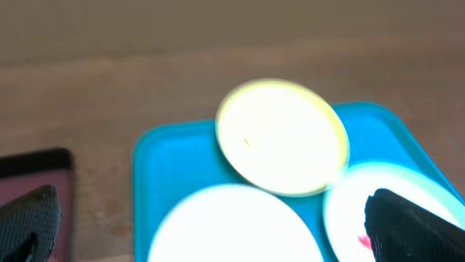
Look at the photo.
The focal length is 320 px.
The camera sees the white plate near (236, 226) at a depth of 0.381 metres.
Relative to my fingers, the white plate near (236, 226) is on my right.
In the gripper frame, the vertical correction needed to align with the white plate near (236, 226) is 0.243 metres down.
